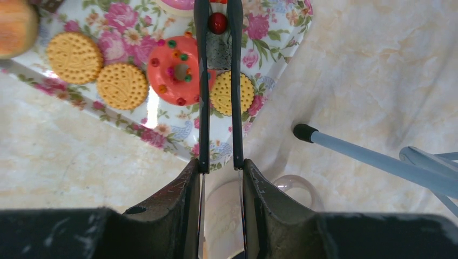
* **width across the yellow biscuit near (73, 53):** 49 mm
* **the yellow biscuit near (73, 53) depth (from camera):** 219 mm
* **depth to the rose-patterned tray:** 228 mm
